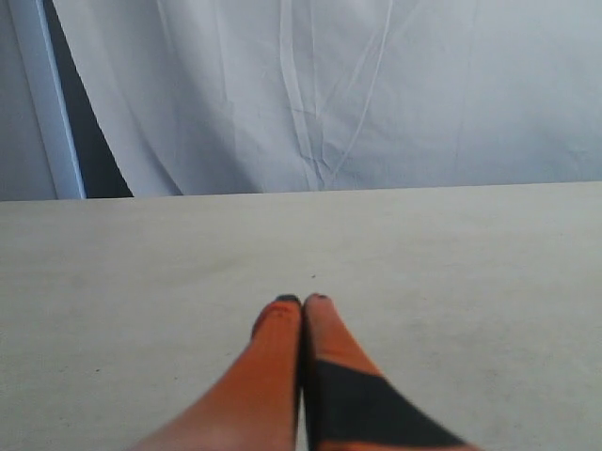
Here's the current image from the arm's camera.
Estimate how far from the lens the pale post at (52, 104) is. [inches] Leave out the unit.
30.8

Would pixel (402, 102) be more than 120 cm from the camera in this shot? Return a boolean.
false

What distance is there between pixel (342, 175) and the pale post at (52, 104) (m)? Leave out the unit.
0.511

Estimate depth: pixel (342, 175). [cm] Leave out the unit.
85.3

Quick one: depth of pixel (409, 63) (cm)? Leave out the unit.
75.9

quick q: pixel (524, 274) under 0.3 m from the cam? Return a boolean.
false

